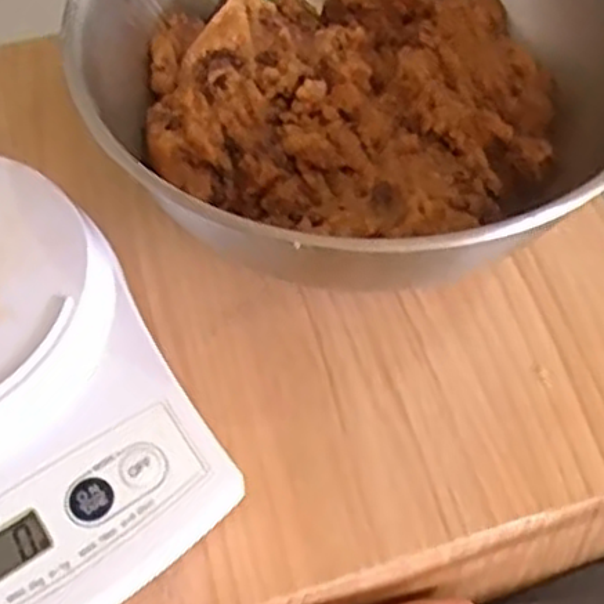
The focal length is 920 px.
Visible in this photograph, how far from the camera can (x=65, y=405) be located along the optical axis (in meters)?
0.310

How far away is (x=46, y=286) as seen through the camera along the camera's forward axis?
1.048ft

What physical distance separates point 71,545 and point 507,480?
14.7cm

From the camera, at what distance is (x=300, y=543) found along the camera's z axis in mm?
316

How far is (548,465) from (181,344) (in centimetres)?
13.9

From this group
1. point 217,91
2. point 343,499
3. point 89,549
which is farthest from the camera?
point 217,91

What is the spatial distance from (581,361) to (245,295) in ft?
0.431

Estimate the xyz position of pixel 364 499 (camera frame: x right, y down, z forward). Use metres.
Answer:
(0.021, 0.067, 0.326)

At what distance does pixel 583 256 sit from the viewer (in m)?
0.381

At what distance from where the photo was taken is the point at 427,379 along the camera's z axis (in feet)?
1.142

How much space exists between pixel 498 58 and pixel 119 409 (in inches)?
8.19

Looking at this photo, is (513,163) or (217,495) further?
(513,163)

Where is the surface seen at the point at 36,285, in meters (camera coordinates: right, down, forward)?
(-0.094, -0.006, 0.319)

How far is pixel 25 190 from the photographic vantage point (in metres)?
0.342

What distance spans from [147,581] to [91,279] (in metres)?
0.102

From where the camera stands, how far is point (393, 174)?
354mm

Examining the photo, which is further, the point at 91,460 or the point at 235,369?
the point at 235,369

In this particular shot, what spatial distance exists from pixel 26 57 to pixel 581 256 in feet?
0.907

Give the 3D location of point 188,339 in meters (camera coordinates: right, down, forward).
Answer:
(-0.044, 0.014, 0.355)

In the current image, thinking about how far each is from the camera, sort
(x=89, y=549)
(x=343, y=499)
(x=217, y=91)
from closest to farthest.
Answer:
(x=89, y=549), (x=343, y=499), (x=217, y=91)

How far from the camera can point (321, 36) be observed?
1.243ft

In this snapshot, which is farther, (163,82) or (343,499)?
(163,82)

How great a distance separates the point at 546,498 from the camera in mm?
325
